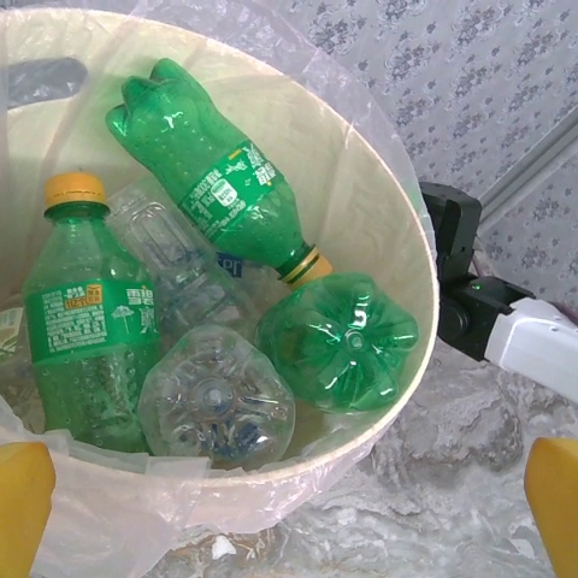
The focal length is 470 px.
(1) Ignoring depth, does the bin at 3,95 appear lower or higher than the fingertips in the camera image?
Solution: higher
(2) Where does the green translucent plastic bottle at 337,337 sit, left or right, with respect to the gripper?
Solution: right
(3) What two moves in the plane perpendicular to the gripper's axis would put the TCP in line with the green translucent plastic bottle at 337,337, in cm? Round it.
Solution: right 2 cm / down 3 cm
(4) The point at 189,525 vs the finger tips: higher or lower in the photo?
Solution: lower
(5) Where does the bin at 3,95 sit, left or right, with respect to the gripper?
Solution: left
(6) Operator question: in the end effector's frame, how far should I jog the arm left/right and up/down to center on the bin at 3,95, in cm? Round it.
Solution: left 15 cm / up 6 cm
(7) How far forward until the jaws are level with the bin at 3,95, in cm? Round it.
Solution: about 20 cm
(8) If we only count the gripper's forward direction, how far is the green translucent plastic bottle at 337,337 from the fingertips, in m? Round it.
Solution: about 0.10 m
